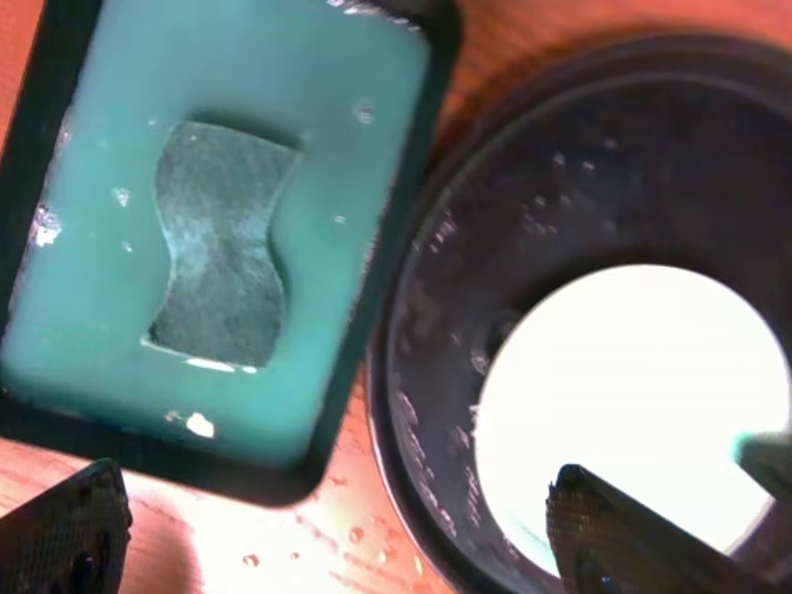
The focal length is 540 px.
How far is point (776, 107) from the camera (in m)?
0.309
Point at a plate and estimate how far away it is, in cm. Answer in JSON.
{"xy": [636, 400], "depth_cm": 32.2}
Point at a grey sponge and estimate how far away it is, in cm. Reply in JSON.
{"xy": [225, 242], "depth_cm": 27.9}
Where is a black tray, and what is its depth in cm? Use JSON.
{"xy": [601, 158], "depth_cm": 30.5}
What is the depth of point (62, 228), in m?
0.281
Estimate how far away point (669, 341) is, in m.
0.321
